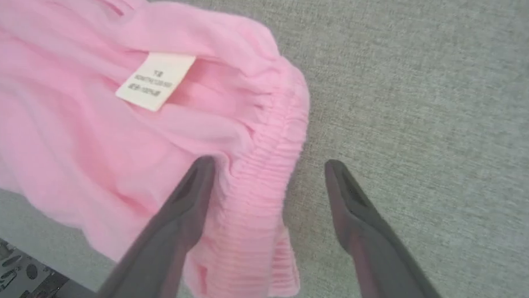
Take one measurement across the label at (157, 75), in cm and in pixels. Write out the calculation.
True size ≈ 3.1 cm
Edge pixels: (134, 104), (176, 54)
Size in pixels = √((176 - 134)² + (104 - 54)²) = 65 px
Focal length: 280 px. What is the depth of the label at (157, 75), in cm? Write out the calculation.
Distance = focal length · true size / size in pixels = 280 · 3.1 / 65 = 13.4 cm
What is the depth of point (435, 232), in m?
0.127
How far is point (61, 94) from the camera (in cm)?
15.7
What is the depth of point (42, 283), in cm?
46.1
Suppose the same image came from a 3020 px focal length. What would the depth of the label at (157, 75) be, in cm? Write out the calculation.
Distance = focal length · true size / size in pixels = 3020 · 3.1 / 65 = 144.0 cm
